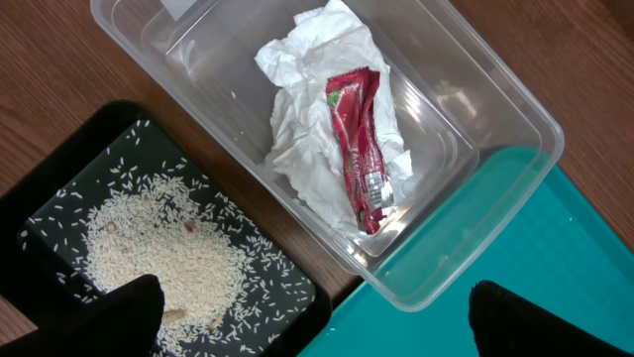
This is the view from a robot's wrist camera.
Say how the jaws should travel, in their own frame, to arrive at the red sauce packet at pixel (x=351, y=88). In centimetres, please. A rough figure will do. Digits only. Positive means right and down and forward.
3, -2, 21
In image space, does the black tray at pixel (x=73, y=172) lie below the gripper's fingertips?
no
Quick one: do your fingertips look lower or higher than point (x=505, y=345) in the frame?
higher
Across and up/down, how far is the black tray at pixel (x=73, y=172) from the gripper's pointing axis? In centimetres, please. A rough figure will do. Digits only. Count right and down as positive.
-23, 5
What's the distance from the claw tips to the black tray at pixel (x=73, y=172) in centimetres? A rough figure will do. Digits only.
31
